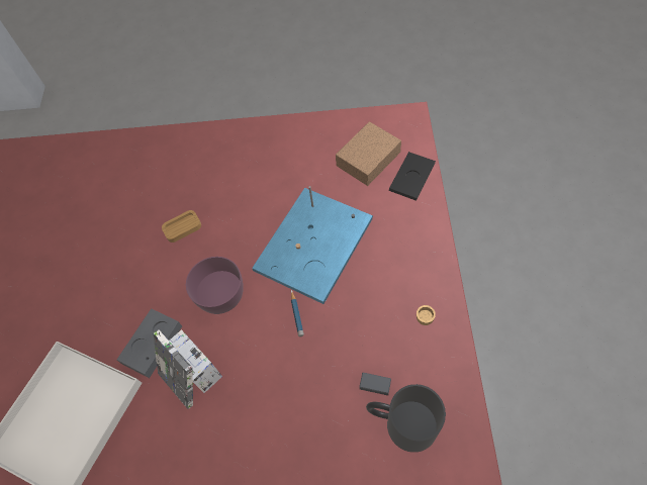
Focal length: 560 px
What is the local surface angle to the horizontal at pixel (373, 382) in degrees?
0 degrees
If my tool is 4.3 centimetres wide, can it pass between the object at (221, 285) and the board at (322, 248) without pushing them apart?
no
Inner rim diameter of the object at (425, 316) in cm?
2.7 centimetres
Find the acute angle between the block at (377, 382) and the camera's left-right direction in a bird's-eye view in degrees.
13 degrees
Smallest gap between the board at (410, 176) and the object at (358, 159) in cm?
1.8 centimetres
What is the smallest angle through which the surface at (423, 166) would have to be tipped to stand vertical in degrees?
90 degrees
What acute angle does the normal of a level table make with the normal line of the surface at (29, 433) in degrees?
0 degrees
